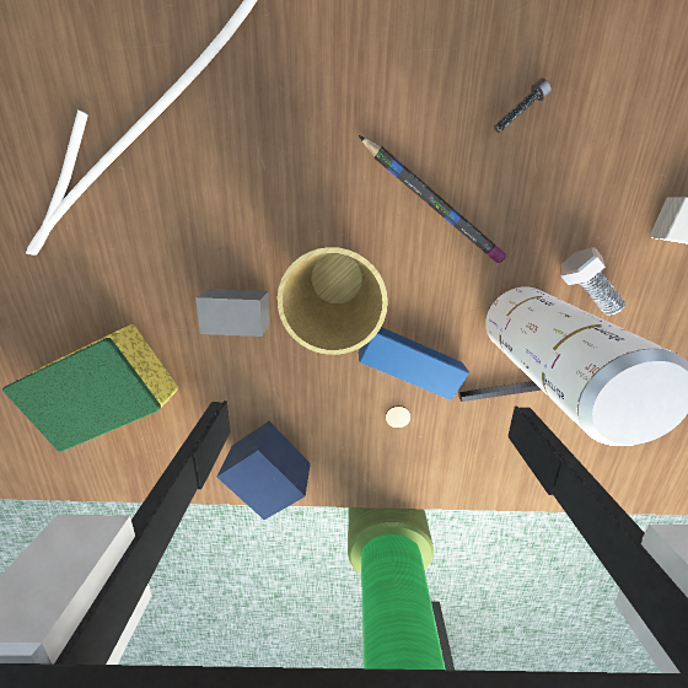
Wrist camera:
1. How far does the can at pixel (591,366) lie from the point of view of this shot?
6.5 inches
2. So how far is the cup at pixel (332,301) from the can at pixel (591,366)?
7.0 inches
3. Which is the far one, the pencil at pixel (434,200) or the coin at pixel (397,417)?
the coin
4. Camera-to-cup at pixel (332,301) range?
11.1 inches
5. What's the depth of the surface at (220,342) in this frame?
11.8 inches
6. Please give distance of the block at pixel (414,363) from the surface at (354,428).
3.7 inches
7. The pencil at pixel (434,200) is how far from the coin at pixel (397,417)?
7.3 inches
